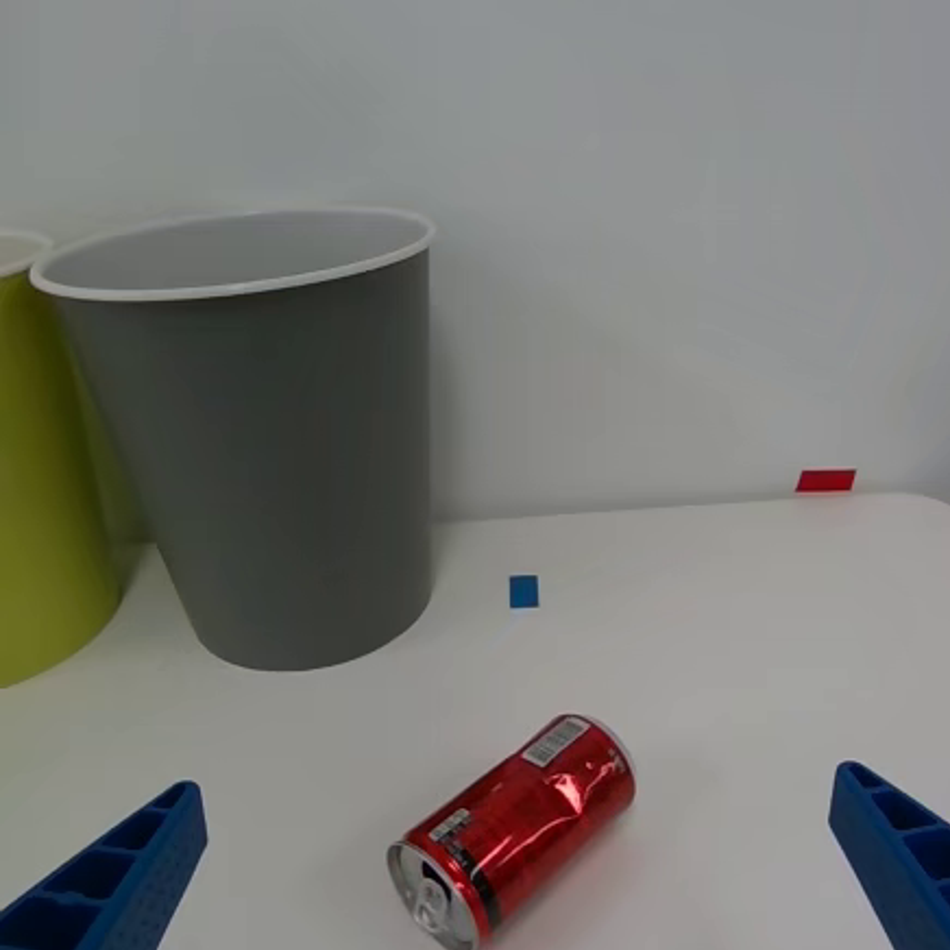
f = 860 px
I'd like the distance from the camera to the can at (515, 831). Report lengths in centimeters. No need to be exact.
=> Approx. 34 centimeters
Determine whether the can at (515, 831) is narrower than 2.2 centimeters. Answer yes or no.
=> No
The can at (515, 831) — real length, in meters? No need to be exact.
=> Approx. 0.11 meters
